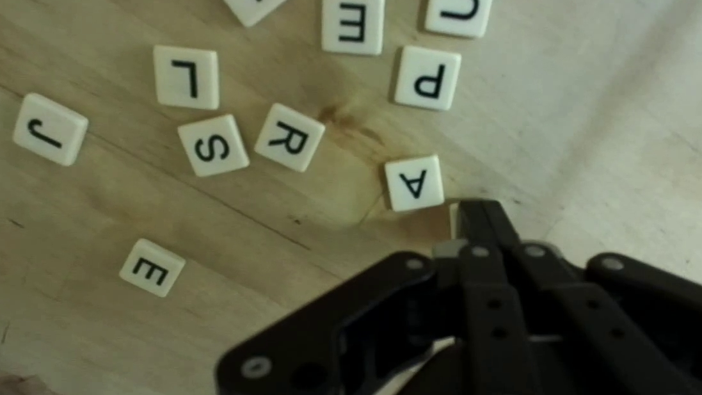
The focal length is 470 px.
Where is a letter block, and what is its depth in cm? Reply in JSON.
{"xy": [151, 269], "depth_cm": 17.6}
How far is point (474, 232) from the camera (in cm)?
14.2
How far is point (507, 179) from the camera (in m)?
0.17
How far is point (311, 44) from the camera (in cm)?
14.9
